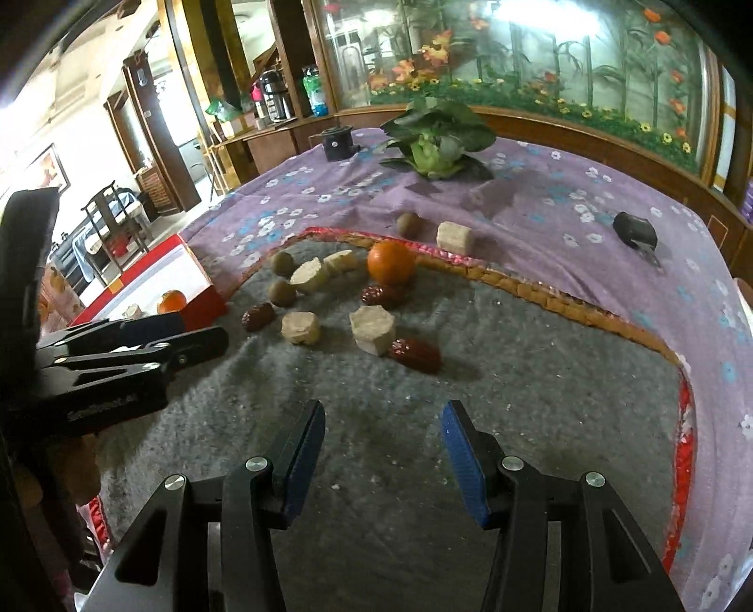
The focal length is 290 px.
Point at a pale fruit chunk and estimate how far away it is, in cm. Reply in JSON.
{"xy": [372, 326], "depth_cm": 18.2}
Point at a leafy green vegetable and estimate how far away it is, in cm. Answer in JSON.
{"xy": [435, 132], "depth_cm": 30.9}
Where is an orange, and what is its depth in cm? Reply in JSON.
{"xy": [390, 264], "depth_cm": 20.3}
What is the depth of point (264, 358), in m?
0.201
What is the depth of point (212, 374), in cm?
19.6
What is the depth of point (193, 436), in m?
0.164
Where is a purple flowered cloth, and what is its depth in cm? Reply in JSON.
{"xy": [547, 209], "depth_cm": 28.4}
